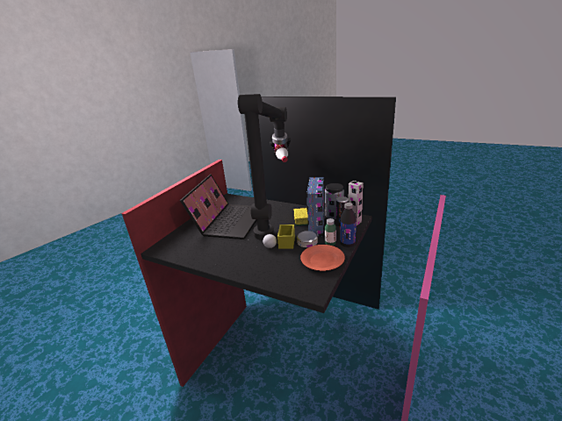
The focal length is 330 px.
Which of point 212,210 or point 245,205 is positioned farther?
point 245,205

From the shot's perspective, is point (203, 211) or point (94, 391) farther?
point (94, 391)

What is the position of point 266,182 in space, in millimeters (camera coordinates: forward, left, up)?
(2188, 95, 181)

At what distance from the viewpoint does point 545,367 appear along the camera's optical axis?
178.1 cm

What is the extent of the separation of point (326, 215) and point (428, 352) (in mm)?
1069

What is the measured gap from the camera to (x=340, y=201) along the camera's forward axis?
1.442 metres

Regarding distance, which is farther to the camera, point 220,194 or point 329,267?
point 220,194

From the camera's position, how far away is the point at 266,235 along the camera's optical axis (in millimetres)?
1391

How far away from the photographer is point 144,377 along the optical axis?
1.917m

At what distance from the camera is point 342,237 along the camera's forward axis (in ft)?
4.461

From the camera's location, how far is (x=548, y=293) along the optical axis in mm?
2250

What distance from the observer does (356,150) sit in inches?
71.31

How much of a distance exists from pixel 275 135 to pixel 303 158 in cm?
32.0

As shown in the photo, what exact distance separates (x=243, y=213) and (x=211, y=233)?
219 millimetres

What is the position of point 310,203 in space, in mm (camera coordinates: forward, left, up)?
(1381, -122, 31)

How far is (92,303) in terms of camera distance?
2518 millimetres

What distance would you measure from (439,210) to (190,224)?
1112 millimetres
